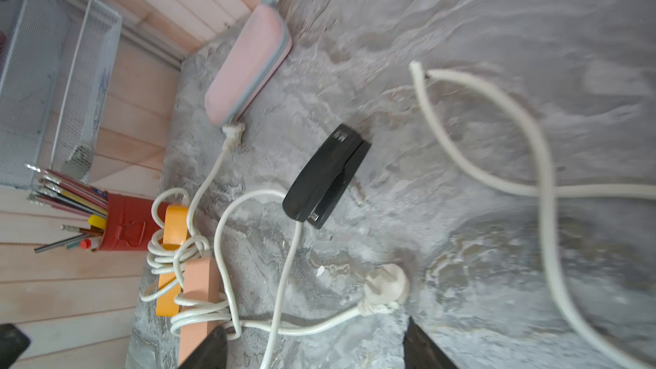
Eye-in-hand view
Operator: Which direction, left or right as seen by the camera, moves the red metal pencil cup at (127, 224) horizontally farther from the black stapler at (328, 175)?
(a) left
(b) right
Robot: a
Operator: Which way does the black stapler at (328, 175) slide in the picture if it's pulled away from the red metal pencil cup at (127, 224), left or right?
(a) right
(b) left
Robot: a
Operator: If a vertical crop line were drawn between the yellow-orange power strip at (175, 217) and the white round plug at (386, 284), which side, left or right, should you keep to retain the yellow-orange power strip at (175, 217)?
(a) left
(b) right
Robot: a
Operator: If the two vertical halves of the frame changed places, would the yellow-orange power strip at (175, 217) be found to the right of the centre line?
(a) yes
(b) no
Robot: a
Operator: Cutting a taut straight cable from the camera to each object, which object, the black stapler at (328, 175) or the red metal pencil cup at (127, 224), gets the shorter cable?
(a) the black stapler
(b) the red metal pencil cup
Robot: a
Operator: If the photo is trimmed a little at a time from the top, which of the yellow-orange power strip at (175, 217) or the white round plug at (386, 284) gets cut off first?
(a) the white round plug
(b) the yellow-orange power strip
Robot: b
